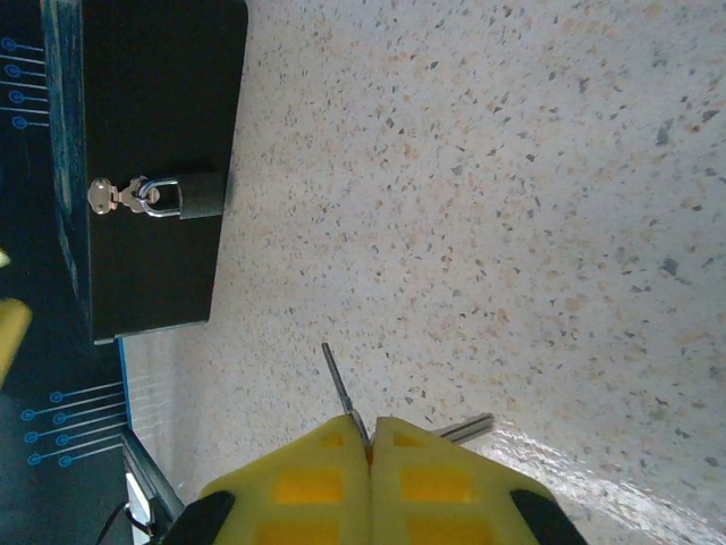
**Please report the distance between the lens and the spot at (517, 268). A rough figure will do. Tell me briefly.**
Close to 14 centimetres.

**Please compare the spot at (408, 167) and the spot at (24, 273) and say which is nearer to the camera. Answer in a sentence.**
The spot at (408, 167) sits closer.

**How far into the scene is the spot at (593, 249), counting from the camera? A rough figure will do. Answer in a sentence.**
The camera is 12 centimetres from the spot at (593, 249).

**Camera distance of the spot at (444, 51)? A rough figure will do. Tell me briefly.**
Roughly 15 centimetres.

**distance from camera to the spot at (531, 185)? A rough figure will do. Tell me briefly.**
13 centimetres, roughly.

**Judging from the image, how far is the spot at (517, 268) from the spot at (408, 167)? A rough figure will do. Tell me briefly.**
Approximately 6 centimetres.

